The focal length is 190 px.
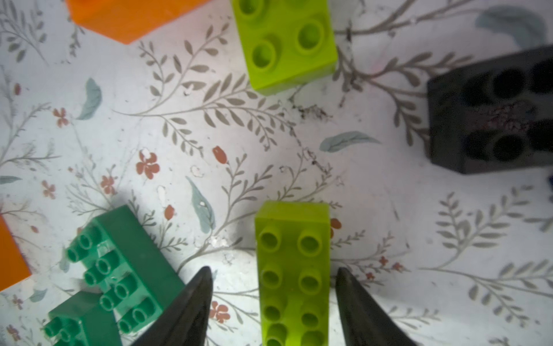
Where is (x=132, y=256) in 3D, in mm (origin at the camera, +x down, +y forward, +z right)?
(47, 111, -82)

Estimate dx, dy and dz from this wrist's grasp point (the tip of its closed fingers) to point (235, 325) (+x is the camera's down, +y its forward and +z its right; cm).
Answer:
(4.2, 2.8, -2.5)

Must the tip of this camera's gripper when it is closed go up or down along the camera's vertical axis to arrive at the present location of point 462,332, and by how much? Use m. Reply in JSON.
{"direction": "down", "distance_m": 0.022}

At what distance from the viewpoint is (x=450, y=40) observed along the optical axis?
0.234 ft

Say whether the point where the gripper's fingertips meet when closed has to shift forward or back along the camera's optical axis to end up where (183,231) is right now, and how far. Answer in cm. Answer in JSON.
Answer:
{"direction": "forward", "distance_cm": 2.3}

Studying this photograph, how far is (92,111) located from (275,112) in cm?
11.4

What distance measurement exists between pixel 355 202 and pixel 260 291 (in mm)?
58

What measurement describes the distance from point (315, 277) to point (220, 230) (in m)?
0.060

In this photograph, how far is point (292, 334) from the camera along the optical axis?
0.088 metres

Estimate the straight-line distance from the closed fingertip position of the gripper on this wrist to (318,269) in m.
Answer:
0.026

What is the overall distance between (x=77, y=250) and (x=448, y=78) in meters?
0.189

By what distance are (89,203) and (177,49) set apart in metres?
0.116

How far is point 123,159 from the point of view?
0.119 meters

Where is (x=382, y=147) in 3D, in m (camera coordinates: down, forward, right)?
(-0.009, 0.084, 0.047)

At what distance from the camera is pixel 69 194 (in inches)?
5.36

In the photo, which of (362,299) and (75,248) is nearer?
(362,299)

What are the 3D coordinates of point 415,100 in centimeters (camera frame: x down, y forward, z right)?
(-2.6, 7.8, 5.7)

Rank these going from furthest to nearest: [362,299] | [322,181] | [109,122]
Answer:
[109,122] → [322,181] → [362,299]

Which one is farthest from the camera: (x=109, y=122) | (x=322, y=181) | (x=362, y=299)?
(x=109, y=122)

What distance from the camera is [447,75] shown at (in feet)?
0.209

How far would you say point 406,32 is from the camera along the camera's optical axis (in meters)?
0.074

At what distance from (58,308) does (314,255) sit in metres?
0.193

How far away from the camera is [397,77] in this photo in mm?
78

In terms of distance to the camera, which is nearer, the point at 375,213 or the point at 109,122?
the point at 375,213

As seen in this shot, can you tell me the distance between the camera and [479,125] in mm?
59

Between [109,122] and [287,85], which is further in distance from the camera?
[109,122]

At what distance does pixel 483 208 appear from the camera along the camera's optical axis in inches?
3.15
